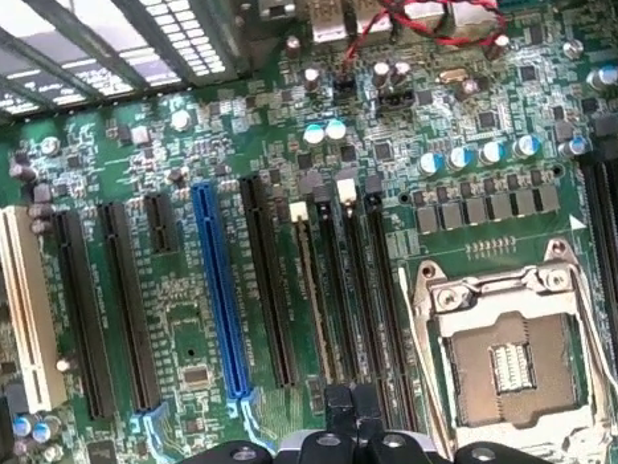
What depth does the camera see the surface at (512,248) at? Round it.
22 centimeters.
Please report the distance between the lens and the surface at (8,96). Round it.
20 centimeters.
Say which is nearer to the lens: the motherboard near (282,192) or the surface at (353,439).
The surface at (353,439).
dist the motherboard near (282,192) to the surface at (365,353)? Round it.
8 centimeters.
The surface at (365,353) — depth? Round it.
22 centimeters.
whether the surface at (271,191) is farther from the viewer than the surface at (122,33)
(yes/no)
Yes.
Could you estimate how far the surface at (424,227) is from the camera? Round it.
22 centimeters.
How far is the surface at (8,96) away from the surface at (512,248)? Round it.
21 centimeters.
